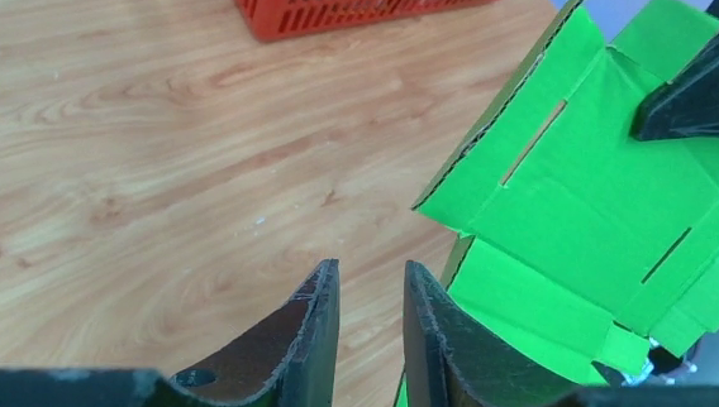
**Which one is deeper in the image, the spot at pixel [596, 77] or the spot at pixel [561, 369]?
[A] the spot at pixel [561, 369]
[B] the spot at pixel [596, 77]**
[A]

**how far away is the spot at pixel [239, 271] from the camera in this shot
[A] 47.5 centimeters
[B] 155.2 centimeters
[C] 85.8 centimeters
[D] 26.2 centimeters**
[A]

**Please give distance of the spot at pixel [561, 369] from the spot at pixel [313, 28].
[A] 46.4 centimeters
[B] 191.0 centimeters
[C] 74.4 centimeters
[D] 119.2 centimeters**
[A]

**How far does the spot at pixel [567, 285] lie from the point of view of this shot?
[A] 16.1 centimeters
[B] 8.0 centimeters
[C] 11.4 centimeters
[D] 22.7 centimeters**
[D]

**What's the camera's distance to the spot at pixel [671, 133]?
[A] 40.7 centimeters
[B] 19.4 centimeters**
[B]

